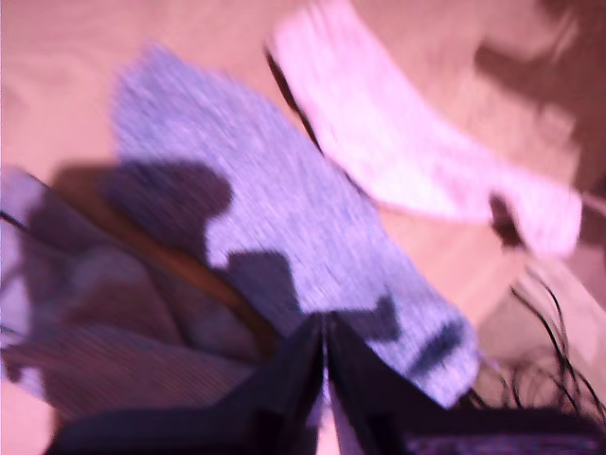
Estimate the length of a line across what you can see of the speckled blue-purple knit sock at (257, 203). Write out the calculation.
Physical span: about 21.9 cm
Edge pixels: (117, 97), (476, 370)
Span in pixels = sqrt((476 - 117)^2 + (370 - 97)^2) = 451 px
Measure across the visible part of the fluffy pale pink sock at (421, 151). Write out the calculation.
Physical span: about 23.6 cm
Edge pixels: (275, 30), (544, 253)
Span in pixels = sqrt((544 - 275)^2 + (253 - 30)^2) = 349 px
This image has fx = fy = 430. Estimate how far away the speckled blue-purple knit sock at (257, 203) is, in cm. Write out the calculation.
Distance from the camera = focal length * physical span / span in pixels = 430 * 21.9 / 451 = 20.9 cm
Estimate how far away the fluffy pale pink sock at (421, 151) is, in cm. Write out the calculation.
Distance from the camera = focal length * physical span / span in pixels = 430 * 23.6 / 349 = 29.1 cm
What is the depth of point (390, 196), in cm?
28.0
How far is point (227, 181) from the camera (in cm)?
22.3
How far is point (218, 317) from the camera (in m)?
0.231
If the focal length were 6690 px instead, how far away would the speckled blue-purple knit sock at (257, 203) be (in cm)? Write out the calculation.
Distance from the camera = focal length * physical span / span in pixels = 6690 * 21.9 / 451 = 324.9 cm
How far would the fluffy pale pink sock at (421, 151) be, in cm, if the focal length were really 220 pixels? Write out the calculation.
Distance from the camera = focal length * physical span / span in pixels = 220 * 23.6 / 349 = 14.9 cm
